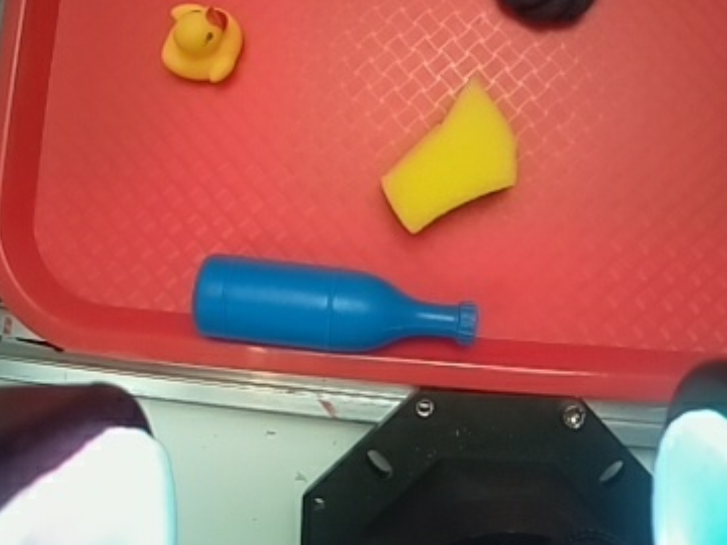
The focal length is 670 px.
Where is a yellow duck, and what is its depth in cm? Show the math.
Position in the image: (206, 39)
Edges: (194, 79), (212, 6)
Span in the image = √((212 − 194)² + (79 − 6)²) = 75 px
Real span ≈ 3.2 cm
Depth = focal length × real span ÷ span in the image = 670 × 3.2 ÷ 75 = 28.6 cm
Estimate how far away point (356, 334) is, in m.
0.26
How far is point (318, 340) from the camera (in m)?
0.26
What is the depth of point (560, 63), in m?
0.29
